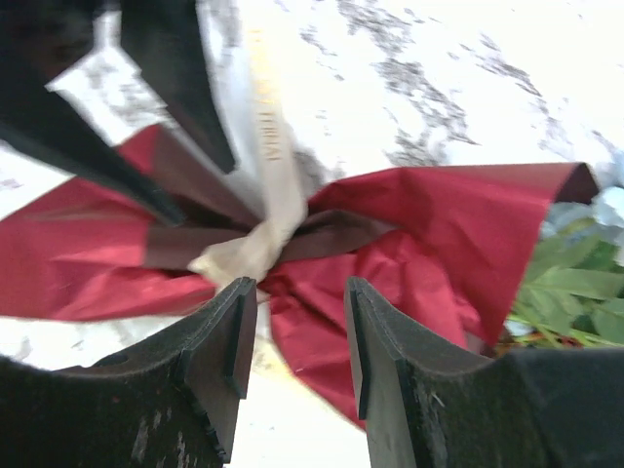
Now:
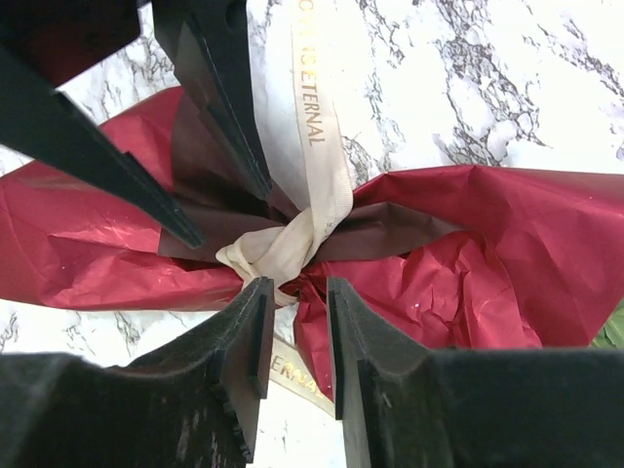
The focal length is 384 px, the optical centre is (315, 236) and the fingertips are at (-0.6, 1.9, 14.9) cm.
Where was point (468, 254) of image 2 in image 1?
[407, 247]
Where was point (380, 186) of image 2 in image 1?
[330, 194]
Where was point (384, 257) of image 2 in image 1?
[335, 255]
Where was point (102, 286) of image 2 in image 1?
[99, 299]
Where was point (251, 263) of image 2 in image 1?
[222, 269]
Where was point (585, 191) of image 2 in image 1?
[488, 181]
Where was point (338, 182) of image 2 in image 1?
[293, 193]
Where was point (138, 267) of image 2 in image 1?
[127, 280]
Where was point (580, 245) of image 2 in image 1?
[491, 226]
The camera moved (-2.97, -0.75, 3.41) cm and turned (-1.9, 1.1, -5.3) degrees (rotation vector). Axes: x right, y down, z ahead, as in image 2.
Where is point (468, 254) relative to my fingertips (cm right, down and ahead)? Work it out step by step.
Match in image 1: (407, 247)
Lens distortion: small
Without the rotation = (407, 247) rotated by (1.9, -1.1, 5.3) degrees = (398, 242)
Shift in x = 398 − 468 = -70 px
Pixels from centre = 398 − 315 = 83 px
Depth = (focal length × move right − pixels from centre × move ahead) / shift = (384 × (-2.97) − 83 × 3.41) / (-70) = (-1140.48 − 283.03) / (-70) = -1423.51 / (-70) = 20.3 cm
Right of the camera = (x − centre x) × depth / focal length = (468 − 315) × 20.3 / 384 = 8.1 cm
Down from the camera = (y − centre y) × depth / focal length = (254 − 236) × 20.3 / 384 = 1.0 cm
From the fingertips = (right, down, depth) − fingertips = (8.1, 1.0, 20.3) − (-0.6, 1.9, 14.9) = (8.7, -0.9, 5.4) cm
Is that point where the fingertips would close? no
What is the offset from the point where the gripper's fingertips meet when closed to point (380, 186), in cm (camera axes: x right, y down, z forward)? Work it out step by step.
Match in image 1: (330, 194)
Lens distortion: small
Without the rotation = (330, 194) rotated by (1.9, -1.1, 5.3) degrees = (327, 182)
Shift in x = 327 − 380 = -53 px
Pixels from centre = 327 − 315 = 12 px
Depth = (focal length × move right − pixels from centre × move ahead) / shift = (384 × (-2.97) − 12 × 3.41) / (-53) = (-1140.48 − 40.92) / (-53) = -1181.4 / (-53) = 22.3 cm
Right of the camera = (x − centre x) × depth / focal length = (380 − 315) × 22.3 / 384 = 3.8 cm
Down from the camera = (y − centre y) × depth / focal length = (186 − 236) × 22.3 / 384 = -2.9 cm
From the fingertips = (right, down, depth) − fingertips = (3.8, -2.9, 22.3) − (-0.6, 1.9, 14.9) = (4.4, -4.8, 7.4) cm
Is that point where the fingertips would close? no
